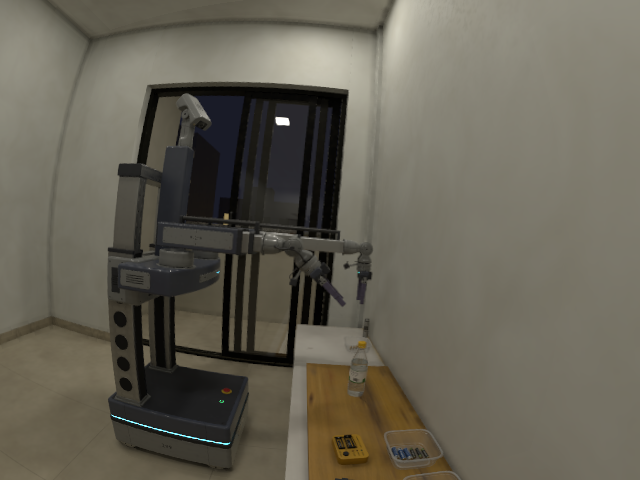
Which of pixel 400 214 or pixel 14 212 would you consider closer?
pixel 400 214

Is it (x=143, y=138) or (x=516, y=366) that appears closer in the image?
(x=516, y=366)

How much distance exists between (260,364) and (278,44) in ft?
8.060

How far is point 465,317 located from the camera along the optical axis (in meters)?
0.743

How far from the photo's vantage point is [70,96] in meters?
1.951

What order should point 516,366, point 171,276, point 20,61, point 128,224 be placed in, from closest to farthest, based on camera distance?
point 516,366 → point 171,276 → point 128,224 → point 20,61

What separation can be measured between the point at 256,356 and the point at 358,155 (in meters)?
1.651

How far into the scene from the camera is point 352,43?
208.1 cm

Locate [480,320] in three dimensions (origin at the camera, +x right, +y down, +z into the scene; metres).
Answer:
(0.390, 0.195, 0.668)

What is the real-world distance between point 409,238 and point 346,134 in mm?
1120

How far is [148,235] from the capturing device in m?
2.938

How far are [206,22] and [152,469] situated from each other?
117.39 inches

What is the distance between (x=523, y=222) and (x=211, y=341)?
257.8 centimetres

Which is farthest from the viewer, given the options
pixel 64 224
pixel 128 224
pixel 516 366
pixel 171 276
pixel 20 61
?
pixel 64 224

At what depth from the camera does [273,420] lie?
147.9cm

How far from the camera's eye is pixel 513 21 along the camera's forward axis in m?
0.509

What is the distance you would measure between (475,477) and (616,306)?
518 millimetres

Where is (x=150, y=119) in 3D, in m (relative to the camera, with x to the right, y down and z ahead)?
(-1.378, -0.980, 2.136)

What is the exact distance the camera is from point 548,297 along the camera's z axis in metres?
0.445

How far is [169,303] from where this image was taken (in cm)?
135.5

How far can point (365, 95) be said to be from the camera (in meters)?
2.096

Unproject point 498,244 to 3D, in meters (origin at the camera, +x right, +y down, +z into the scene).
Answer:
(0.408, 0.010, 0.630)

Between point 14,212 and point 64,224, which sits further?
point 64,224
